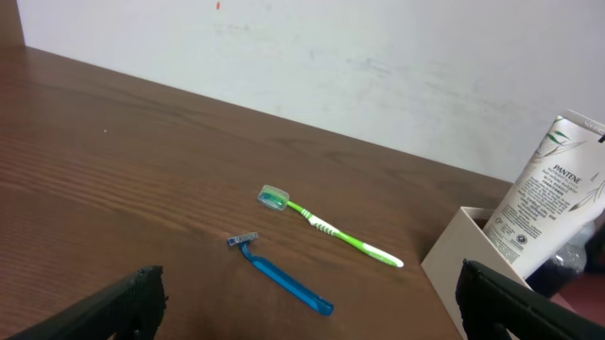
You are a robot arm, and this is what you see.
1. Compared to the razor @ column 283, row 278, is the tube @ column 547, row 197 down or up on screen?
Up
2. Does the tube @ column 547, row 197 lie to the left of the gripper? Return a boolean.
False
3. Going by the photo, to move the tube @ column 547, row 197 to where the razor @ column 283, row 278 is, would you go right or left?
Left
4. For the toothbrush @ column 325, row 227 to end up at the tube @ column 547, row 197, does it shift right or left?
Right
5. To get to the toothbrush @ column 325, row 227, which way along the depth axis does the tube @ column 547, row 197 move, closer to the camera or farther from it?
Farther
